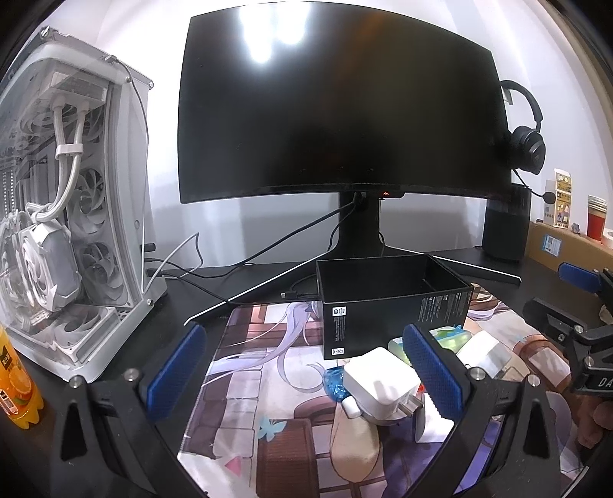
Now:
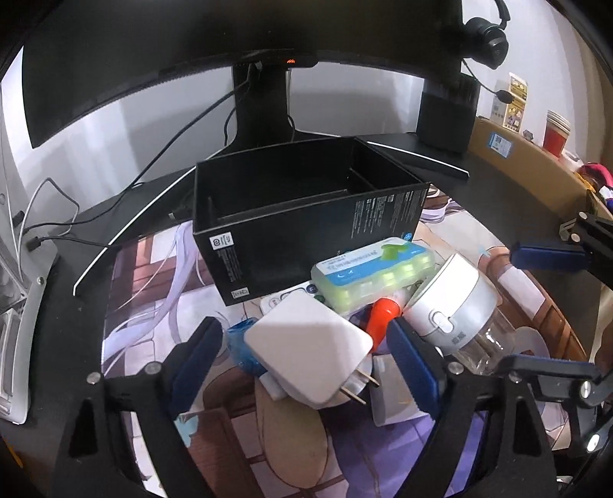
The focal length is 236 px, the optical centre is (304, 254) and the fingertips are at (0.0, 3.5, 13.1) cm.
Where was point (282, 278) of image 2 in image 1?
[367, 346]
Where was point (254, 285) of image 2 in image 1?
[348, 348]
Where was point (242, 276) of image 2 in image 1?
[343, 338]
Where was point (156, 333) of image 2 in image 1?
[264, 367]
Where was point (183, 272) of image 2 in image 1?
[293, 334]
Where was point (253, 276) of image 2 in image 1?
[348, 342]
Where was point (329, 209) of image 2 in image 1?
[405, 302]
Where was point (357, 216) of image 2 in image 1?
[422, 309]
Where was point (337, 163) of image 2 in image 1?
[414, 274]
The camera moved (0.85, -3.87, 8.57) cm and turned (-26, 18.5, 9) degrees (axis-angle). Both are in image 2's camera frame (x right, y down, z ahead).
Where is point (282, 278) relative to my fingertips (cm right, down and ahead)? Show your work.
Same point in image 1: (367, 346)
Lens distortion: too large to triangulate
Depth by eye ≈ 17.2 cm
Right of the camera = (x − centre x) × depth / focal length = (282 − 304) × 17.2 / 236 = -1.6 cm
Down from the camera = (y − centre y) × depth / focal length = (278 − 254) × 17.2 / 236 = 1.7 cm
From the fingertips = (right, down, depth) − fingertips = (-1.6, 1.7, 17.2) − (0.0, 3.5, 13.1) = (-1.6, -1.8, 4.1) cm
Would closing now pinch that exact spot? no
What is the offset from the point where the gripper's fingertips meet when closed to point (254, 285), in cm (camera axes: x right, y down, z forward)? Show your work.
Same point in image 1: (348, 348)
Lens distortion: too large to triangulate
Depth by eye ≈ 16.6 cm
Right of the camera = (x − centre x) × depth / focal length = (254 − 304) × 16.6 / 236 = -3.5 cm
Down from the camera = (y − centre y) × depth / focal length = (285 − 254) × 16.6 / 236 = 2.2 cm
From the fingertips = (right, down, depth) − fingertips = (-3.5, 2.2, 16.6) − (0.0, 3.5, 13.1) = (-3.5, -1.3, 3.5) cm
Would closing now pinch that exact spot? no
